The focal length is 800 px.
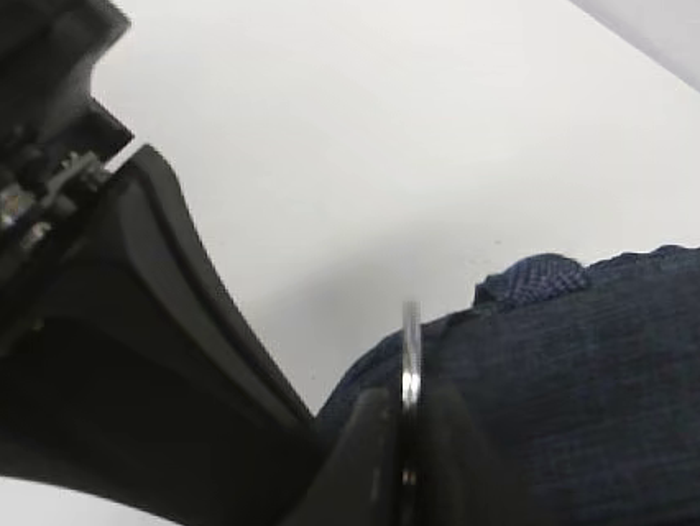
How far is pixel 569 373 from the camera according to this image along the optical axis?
14.8 centimetres

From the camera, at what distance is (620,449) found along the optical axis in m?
0.147

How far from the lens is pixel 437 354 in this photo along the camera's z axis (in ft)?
0.487

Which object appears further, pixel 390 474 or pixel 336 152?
pixel 336 152

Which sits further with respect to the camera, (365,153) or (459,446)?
(365,153)

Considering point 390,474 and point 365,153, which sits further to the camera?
point 365,153

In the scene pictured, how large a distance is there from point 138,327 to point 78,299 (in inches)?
0.42

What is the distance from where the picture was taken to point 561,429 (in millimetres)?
147

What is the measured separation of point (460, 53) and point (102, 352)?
0.441 m

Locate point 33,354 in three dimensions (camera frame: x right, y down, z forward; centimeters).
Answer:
(-5.1, 1.5, 13.7)

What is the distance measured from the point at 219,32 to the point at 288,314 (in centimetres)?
23.1

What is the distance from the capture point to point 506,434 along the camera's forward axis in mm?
146

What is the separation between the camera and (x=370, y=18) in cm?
55.2

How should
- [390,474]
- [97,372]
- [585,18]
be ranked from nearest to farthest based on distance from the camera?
1. [390,474]
2. [97,372]
3. [585,18]

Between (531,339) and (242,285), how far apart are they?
10.17 inches

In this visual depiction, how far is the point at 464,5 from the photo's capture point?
57.2cm

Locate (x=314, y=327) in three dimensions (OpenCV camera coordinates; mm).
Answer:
(-16, 31, 381)

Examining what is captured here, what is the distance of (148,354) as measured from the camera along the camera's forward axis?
0.140 metres

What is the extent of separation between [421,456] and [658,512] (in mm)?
66

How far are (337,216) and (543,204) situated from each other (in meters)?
0.118

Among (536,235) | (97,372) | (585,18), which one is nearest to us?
(97,372)

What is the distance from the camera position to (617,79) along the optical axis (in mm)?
531

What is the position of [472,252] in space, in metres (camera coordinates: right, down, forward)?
(0.065, -0.006, 0.423)
